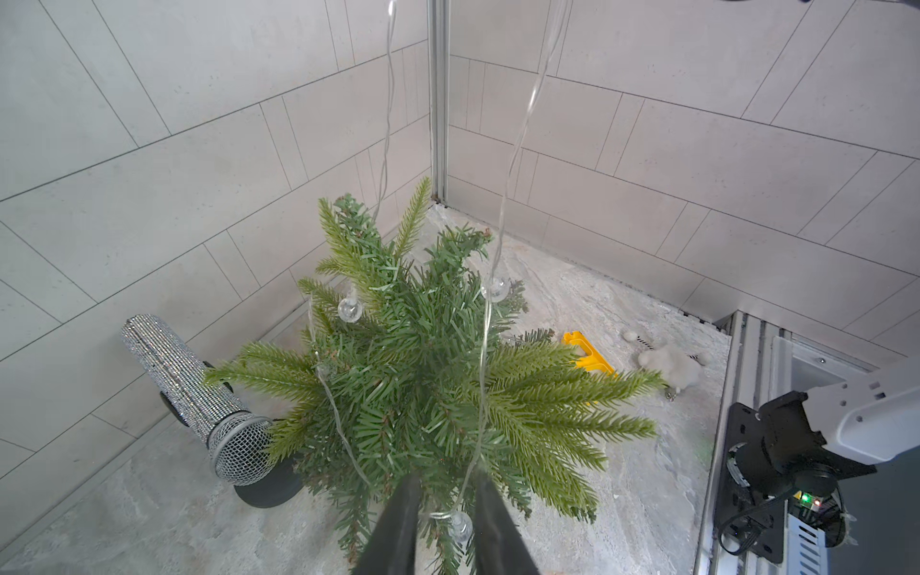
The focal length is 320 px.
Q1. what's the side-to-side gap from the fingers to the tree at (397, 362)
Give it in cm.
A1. left by 3.6cm

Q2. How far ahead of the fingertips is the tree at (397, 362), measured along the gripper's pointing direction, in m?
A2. 0.126m

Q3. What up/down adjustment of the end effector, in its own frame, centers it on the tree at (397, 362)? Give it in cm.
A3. down by 5.5cm

